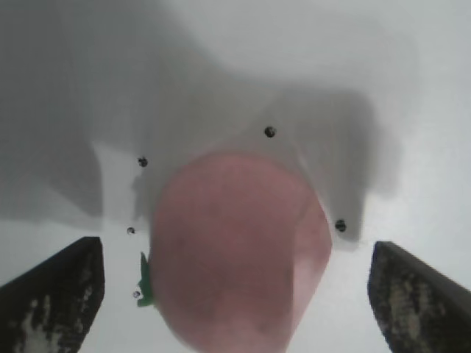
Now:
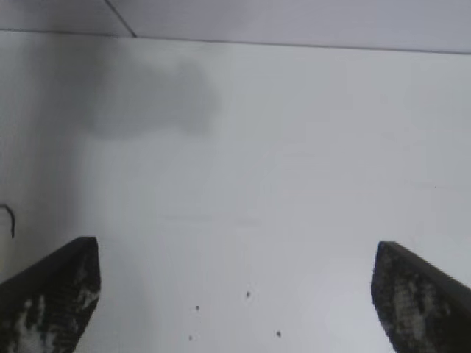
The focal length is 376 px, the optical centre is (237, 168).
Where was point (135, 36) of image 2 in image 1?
out of view
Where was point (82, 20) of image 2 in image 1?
out of view
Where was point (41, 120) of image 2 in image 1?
out of view
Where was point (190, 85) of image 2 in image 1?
out of view
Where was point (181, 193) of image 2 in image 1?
out of view
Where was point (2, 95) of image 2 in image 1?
out of view
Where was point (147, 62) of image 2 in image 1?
out of view
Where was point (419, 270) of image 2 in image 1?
on the gripper
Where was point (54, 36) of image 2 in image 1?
out of view
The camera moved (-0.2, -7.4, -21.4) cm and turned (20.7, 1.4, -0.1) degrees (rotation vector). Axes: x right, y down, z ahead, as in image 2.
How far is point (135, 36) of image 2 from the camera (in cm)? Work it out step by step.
Match in image 1: out of view, so can't triangulate
Depth ≈ 37.0 cm
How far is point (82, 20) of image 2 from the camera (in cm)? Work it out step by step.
Match in image 1: out of view, so can't triangulate
Depth ≈ 34.6 cm
